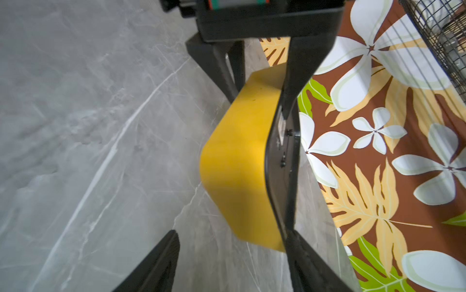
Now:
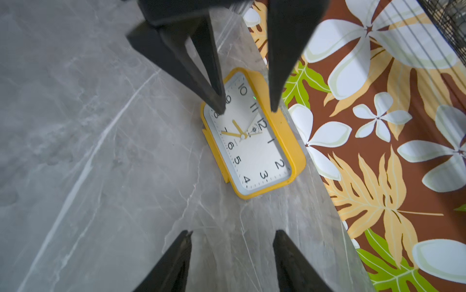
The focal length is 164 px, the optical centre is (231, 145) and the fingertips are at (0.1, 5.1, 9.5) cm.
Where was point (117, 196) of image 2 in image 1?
[136, 177]
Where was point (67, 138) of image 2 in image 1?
[98, 123]
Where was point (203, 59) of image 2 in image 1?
[232, 67]
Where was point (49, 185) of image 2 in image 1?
[82, 161]
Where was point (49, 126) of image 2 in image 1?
[84, 111]
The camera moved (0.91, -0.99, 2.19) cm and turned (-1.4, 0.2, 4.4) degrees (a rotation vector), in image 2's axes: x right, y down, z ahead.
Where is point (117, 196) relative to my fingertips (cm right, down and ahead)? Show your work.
In image 1: (136, 177)
Lens distortion: small
Corrected for the turn = (136, 177) rotated by (1.4, -0.2, -4.4) degrees = (138, 180)
Disparity in x = 138 − 117 = 21 px
Pixels from centre = 138 − 231 = -93 px
Depth = (focal length × move right − pixels from centre × move ahead) / disparity = (164 × 0.91 − (-93) × 2.19) / 21 = (149.24 − (-203.67)) / 21 = 352.91 / 21 = 16.8 cm
Right of the camera ≈ -11.8 cm
Down from the camera ≈ 4.9 cm
From the fingertips = (right, down, depth) − fingertips = (-11.8, 4.9, 16.8) − (0.1, 5.1, 9.5) = (-11.9, -0.2, 7.3) cm
Between the fingers? no
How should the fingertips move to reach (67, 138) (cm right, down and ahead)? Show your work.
In image 1: (98, 123)
Lens distortion: small
Corrected for the turn = (98, 123) rotated by (1.4, -0.2, -4.4) degrees = (95, 129)
Disparity in x = 95 − 67 = 28 px
Pixels from centre = 95 − 231 = -136 px
Depth = (focal length × move right − pixels from centre × move ahead) / disparity = (164 × 0.91 − (-136) × 2.19) / 28 = (149.24 − (-297.84)) / 28 = 447.08 / 28 = 16.0 cm
Right of the camera = (x − centre x) × depth / focal length = (67 − 231) × 16.0 / 164 = -16.0 cm
Down from the camera = (y − centre y) × depth / focal length = (138 − 145) × 16.0 / 164 = -0.7 cm
From the fingertips = (right, down, depth) − fingertips = (-16.0, -0.7, 16.0) − (0.1, 5.1, 9.5) = (-16.1, -5.8, 6.5) cm
Between the fingers? no
